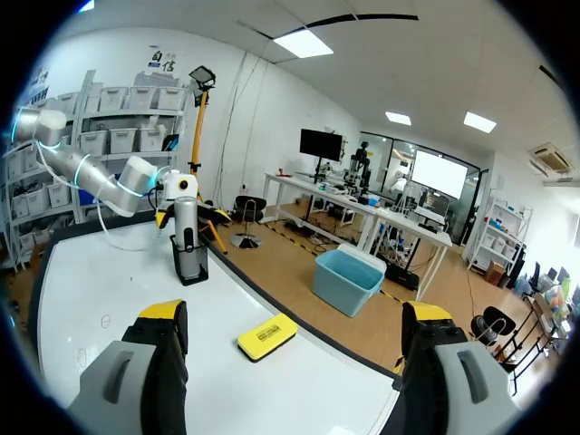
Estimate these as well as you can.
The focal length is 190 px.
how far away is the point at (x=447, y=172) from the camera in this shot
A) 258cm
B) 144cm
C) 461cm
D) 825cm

B

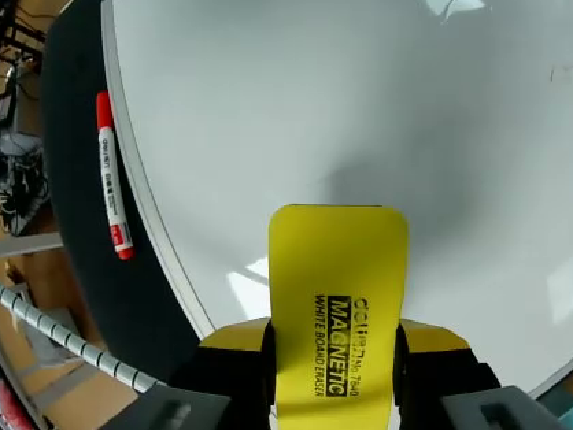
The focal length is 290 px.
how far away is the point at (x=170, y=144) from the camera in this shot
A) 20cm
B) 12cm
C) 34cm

A

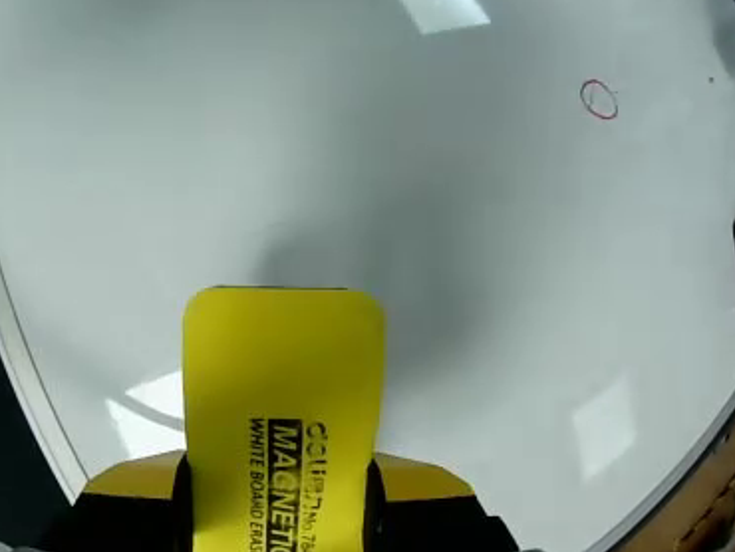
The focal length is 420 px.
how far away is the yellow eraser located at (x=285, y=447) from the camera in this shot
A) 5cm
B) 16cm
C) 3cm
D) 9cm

D

